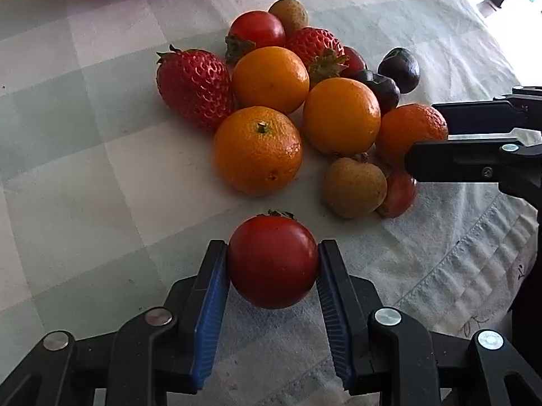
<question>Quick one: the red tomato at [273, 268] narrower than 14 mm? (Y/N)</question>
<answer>N</answer>
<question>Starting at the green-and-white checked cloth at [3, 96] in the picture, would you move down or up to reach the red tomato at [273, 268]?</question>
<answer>down</answer>
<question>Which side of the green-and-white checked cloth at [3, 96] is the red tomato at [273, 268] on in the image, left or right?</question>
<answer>right</answer>
